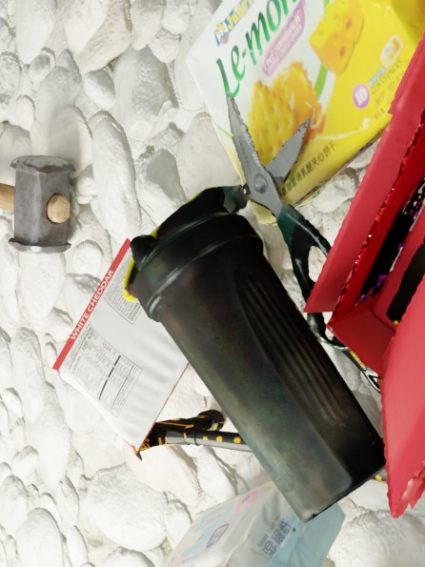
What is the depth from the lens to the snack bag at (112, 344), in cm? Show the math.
Opposite edges: (125, 241), (136, 447)
Physical size parallel to the image plane ≈ 16.6 cm
Size in the image = √((136 − 125)² + (447 − 241)²) = 206 px
Focal length ≈ 870 px
Distance = focal length × physical size ÷ size in the image = 870 × 16.6 ÷ 206 = 70.1 cm
